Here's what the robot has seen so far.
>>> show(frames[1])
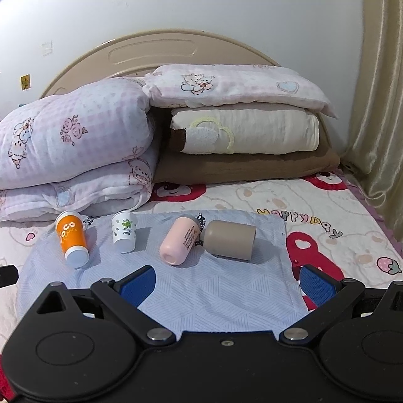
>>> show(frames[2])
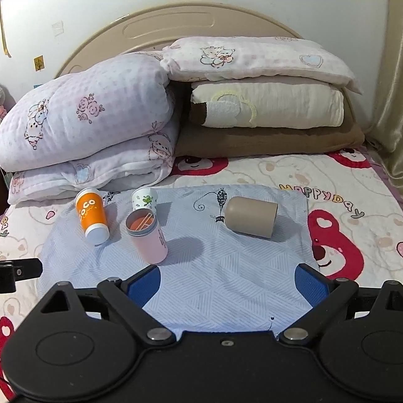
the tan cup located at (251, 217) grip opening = 7.7 cm.
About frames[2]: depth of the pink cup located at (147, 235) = 38.7 cm.
